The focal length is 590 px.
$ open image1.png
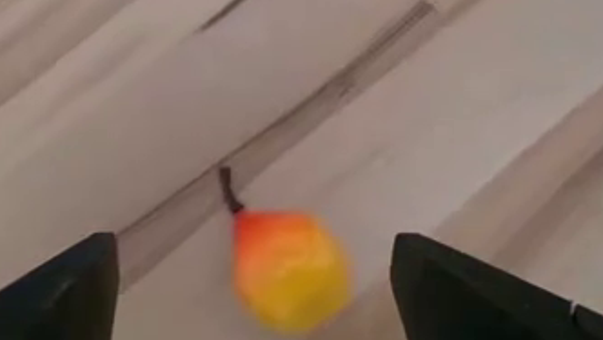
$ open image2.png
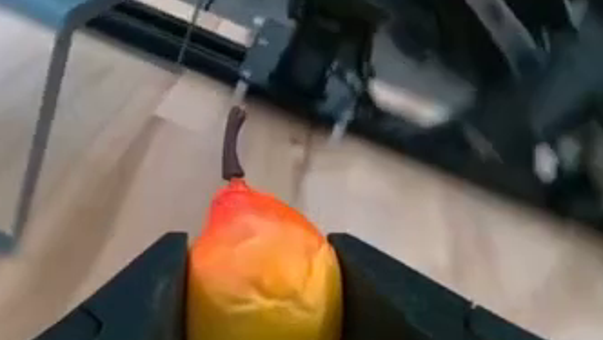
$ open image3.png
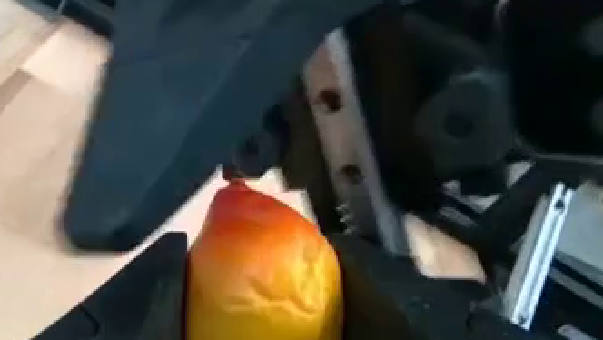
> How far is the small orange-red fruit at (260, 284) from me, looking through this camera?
9.0 cm
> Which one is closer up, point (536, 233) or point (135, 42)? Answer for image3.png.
point (135, 42)
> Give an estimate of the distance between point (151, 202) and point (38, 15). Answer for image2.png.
18.6 cm
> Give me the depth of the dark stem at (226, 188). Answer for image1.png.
17.3 cm
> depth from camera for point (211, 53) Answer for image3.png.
8.6 cm
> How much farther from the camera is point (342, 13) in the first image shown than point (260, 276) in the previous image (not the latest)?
9.6 cm
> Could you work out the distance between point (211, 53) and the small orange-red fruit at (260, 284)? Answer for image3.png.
3.6 cm
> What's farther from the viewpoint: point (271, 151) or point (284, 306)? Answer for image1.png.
point (271, 151)
